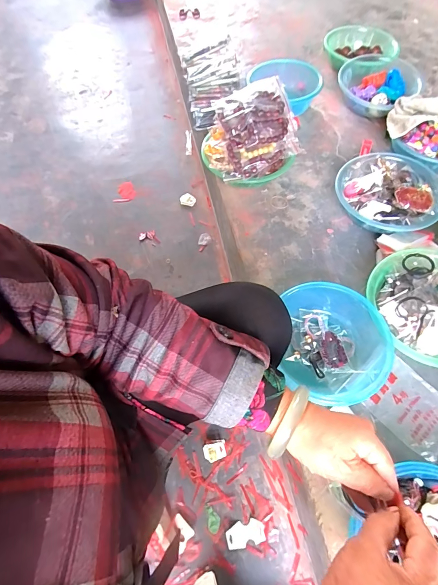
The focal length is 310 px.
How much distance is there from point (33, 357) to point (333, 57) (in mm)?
1269

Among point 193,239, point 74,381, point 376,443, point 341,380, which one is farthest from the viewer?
point 193,239

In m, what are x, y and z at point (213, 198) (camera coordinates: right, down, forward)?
(-0.017, -0.273, 0.909)

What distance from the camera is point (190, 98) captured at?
989 mm

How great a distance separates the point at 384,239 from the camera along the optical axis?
69.9cm

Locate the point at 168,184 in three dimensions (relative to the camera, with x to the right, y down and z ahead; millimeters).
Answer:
(-178, -377, 1100)

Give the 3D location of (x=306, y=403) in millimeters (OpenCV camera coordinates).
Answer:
(83, 106, 299)

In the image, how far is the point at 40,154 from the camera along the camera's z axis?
120.7cm

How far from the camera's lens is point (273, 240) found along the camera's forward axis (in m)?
0.753

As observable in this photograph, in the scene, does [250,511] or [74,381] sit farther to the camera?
[250,511]

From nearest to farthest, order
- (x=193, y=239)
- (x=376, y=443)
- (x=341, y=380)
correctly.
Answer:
(x=376, y=443), (x=341, y=380), (x=193, y=239)

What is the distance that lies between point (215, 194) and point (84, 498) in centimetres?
80.5

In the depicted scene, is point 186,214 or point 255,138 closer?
point 255,138

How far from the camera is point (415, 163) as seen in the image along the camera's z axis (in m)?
0.782

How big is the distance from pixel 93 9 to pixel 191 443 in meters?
2.232

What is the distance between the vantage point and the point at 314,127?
930 mm

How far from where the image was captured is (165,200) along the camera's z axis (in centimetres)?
106.0

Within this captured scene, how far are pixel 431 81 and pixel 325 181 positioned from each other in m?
0.601

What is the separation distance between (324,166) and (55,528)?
918mm

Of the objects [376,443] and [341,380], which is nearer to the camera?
[376,443]

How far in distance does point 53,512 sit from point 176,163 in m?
1.165

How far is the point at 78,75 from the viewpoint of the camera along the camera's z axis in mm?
1494

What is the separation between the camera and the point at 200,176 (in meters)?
1.132
